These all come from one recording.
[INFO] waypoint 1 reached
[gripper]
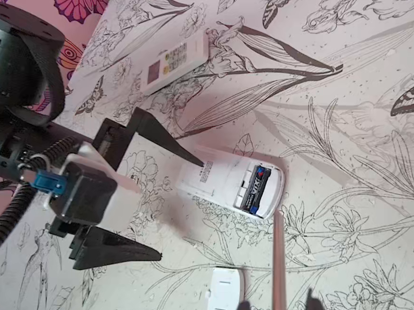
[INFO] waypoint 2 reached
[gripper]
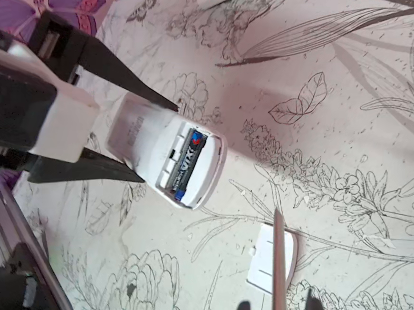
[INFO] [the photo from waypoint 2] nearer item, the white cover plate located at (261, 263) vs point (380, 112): Point (380, 112).
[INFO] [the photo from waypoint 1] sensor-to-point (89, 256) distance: 31.4 cm.
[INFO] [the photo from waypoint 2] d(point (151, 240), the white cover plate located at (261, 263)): 15.3 cm.
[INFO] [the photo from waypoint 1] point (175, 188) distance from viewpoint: 43.5 cm.
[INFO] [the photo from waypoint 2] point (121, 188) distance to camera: 46.1 cm.
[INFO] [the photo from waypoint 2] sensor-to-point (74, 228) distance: 51.0 cm.
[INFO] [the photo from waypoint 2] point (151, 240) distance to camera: 38.7 cm.
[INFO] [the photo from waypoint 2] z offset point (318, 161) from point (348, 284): 4.4 cm.
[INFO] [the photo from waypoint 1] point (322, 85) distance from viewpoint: 33.3 cm.
